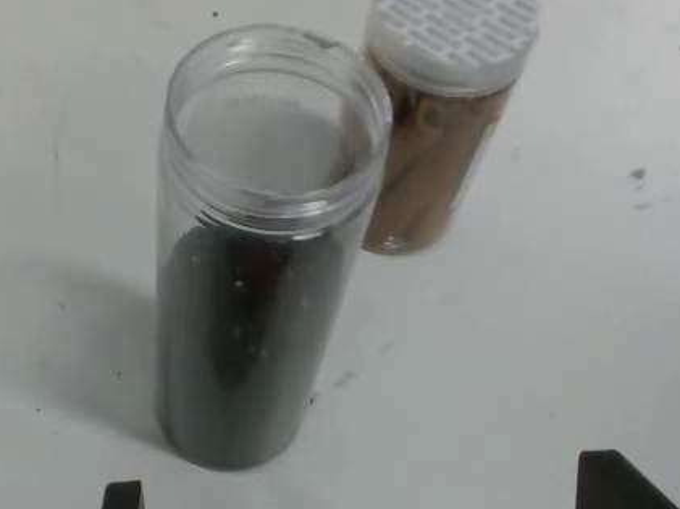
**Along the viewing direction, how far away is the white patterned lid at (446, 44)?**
Roughly 14.2 in.

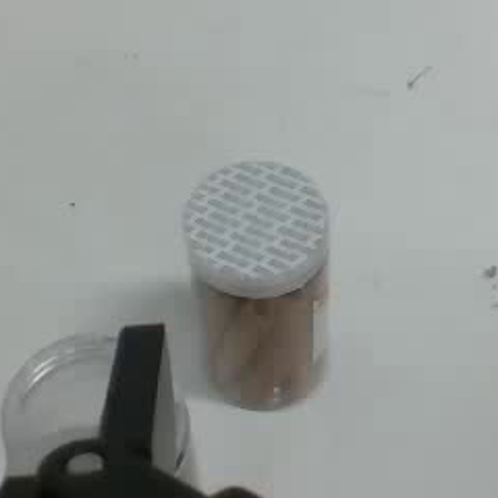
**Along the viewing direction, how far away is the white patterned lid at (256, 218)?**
Roughly 21.4 in.

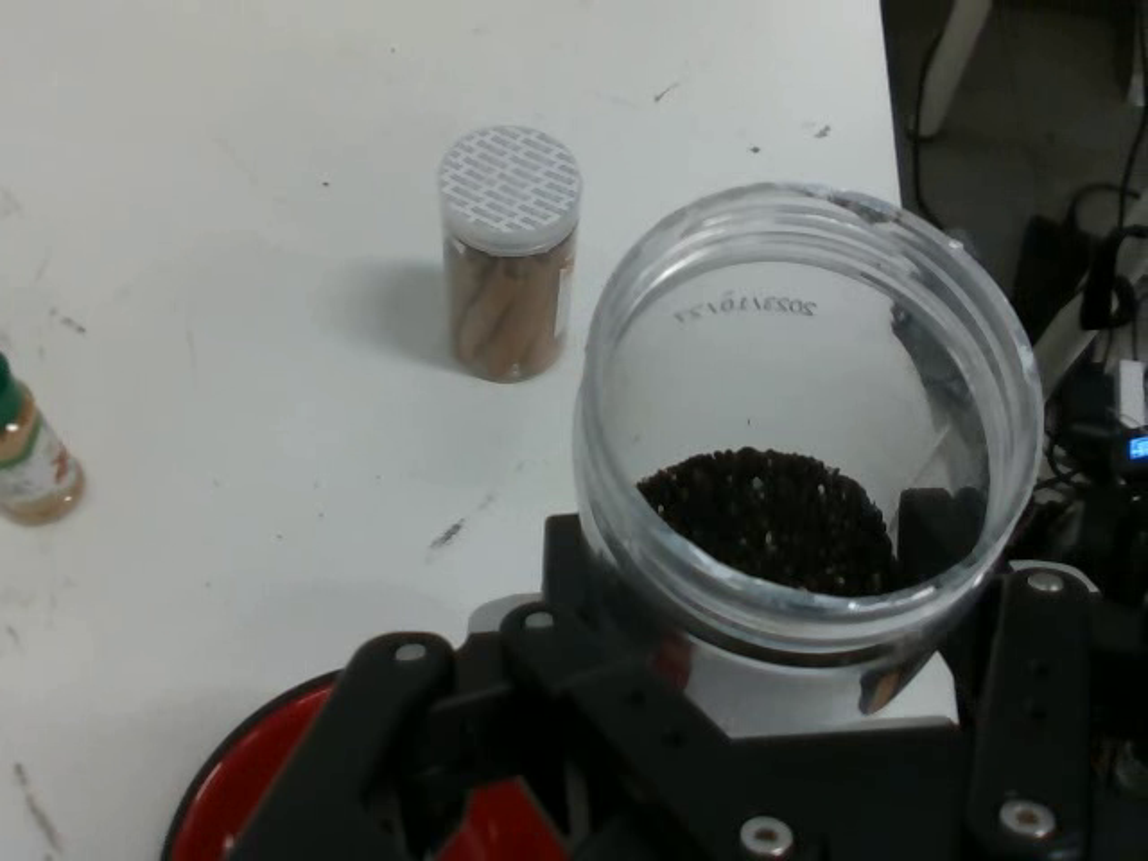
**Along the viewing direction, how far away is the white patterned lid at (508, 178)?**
Roughly 18.8 in.

